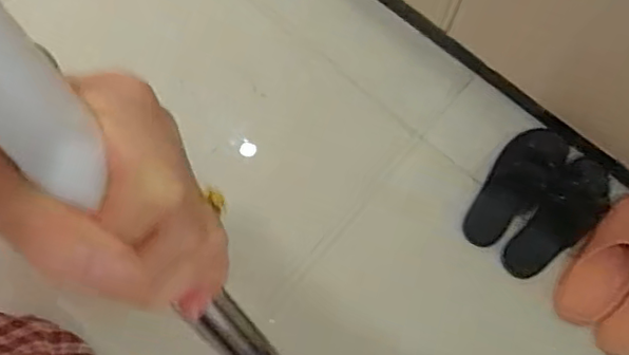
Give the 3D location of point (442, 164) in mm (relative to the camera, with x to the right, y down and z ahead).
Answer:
(232, -24, 1115)

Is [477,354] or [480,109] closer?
[477,354]

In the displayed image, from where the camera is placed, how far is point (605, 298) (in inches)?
40.08

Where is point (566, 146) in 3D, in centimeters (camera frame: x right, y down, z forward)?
(44.6, -5.5, 109.5)

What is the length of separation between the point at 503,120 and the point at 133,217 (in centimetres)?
100.7

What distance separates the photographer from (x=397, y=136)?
44.64 inches

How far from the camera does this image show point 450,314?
0.996 meters

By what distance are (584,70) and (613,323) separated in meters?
0.438

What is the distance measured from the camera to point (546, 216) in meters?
1.059

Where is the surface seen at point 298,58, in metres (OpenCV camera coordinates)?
(-0.031, -0.223, 1.161)

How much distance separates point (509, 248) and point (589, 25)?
413 millimetres

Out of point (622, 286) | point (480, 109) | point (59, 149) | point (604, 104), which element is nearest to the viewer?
point (59, 149)

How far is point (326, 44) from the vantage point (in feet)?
3.821

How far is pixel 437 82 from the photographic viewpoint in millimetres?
1141

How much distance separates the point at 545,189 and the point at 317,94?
17.25 inches

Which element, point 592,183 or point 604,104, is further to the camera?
point 592,183

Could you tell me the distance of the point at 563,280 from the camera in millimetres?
1040

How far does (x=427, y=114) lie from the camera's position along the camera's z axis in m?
1.133

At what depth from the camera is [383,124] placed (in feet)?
3.741

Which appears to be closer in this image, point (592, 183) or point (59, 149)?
point (59, 149)

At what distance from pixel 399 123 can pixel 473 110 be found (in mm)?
135

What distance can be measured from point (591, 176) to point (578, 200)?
100mm

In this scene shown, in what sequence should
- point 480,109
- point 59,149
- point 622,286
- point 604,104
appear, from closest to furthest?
point 59,149, point 604,104, point 622,286, point 480,109
